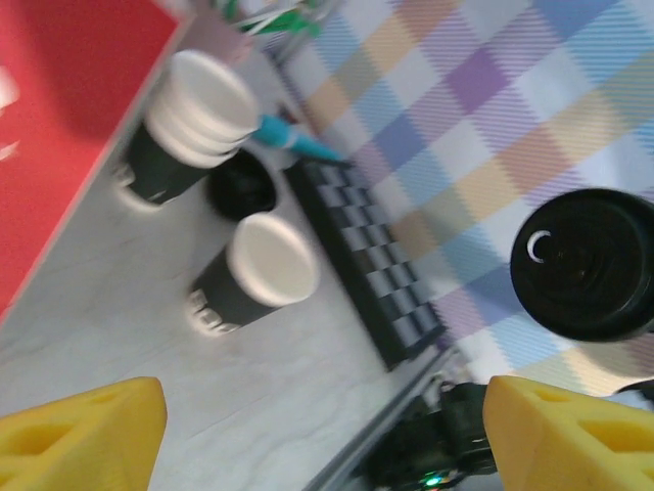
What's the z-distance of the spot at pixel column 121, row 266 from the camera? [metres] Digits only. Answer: 0.360
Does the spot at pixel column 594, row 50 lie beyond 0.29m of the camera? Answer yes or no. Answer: yes
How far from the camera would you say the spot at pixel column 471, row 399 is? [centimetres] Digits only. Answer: 43.3
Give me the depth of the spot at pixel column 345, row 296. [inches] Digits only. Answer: 23.6
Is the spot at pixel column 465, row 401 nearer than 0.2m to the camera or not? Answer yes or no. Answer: no
